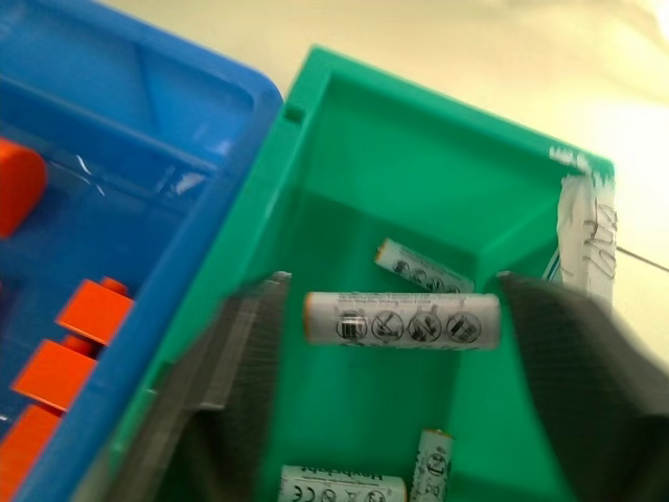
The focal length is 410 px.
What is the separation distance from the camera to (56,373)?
5.65 inches

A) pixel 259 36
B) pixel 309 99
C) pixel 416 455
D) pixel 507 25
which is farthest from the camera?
pixel 507 25

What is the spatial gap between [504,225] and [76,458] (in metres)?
0.175

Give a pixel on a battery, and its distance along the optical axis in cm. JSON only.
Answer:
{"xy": [402, 320], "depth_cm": 10.8}

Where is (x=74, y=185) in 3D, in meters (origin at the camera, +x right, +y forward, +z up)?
(-0.115, 0.185, 0.029)

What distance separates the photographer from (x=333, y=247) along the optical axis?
198mm

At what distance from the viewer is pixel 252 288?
0.296 ft

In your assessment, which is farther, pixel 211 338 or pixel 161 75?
pixel 161 75

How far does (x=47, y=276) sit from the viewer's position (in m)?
0.167

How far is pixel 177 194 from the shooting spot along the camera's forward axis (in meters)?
0.192

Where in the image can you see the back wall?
(444, 157)

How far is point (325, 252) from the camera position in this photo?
7.74 inches

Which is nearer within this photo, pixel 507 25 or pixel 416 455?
pixel 416 455

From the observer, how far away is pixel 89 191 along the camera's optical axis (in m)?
0.185

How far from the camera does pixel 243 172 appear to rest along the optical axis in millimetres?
140

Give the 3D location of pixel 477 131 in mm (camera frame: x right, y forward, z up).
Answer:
(52, 145, 42)

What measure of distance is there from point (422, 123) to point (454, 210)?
2.11 inches

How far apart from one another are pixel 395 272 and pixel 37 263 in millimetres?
154

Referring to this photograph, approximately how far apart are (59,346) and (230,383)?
12.1 centimetres
